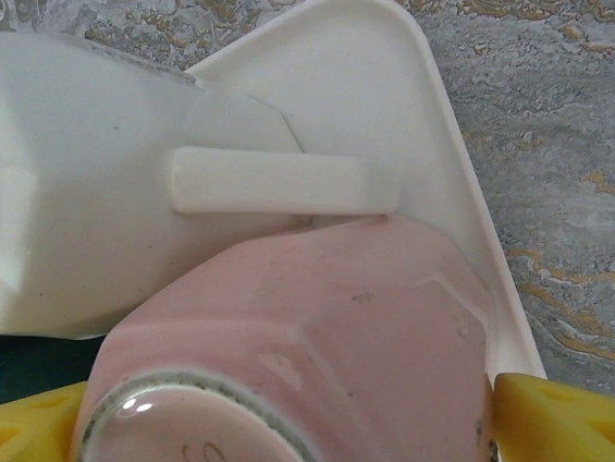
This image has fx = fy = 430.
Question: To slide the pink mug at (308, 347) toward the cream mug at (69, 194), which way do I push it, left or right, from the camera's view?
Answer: left

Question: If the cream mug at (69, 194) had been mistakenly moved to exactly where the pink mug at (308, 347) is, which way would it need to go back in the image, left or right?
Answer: left

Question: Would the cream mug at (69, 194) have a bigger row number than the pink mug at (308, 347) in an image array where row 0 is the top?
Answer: no

